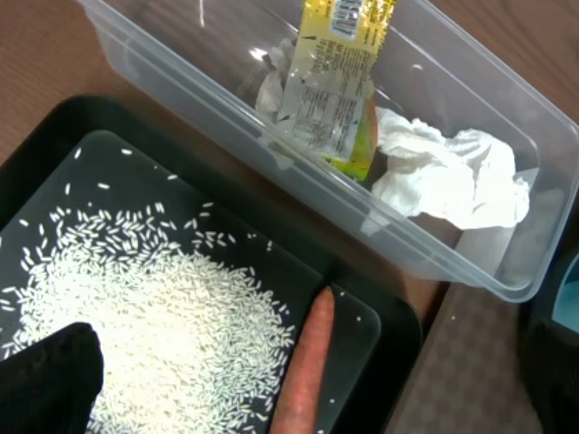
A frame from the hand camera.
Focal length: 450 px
Input: How far is the white tissue @ (447, 179) from the end effector fingertips? Roughly is fine. Reply in plain English.
Output: The straight-line distance between the gripper tips and the white tissue @ (447, 179) is 23 cm.
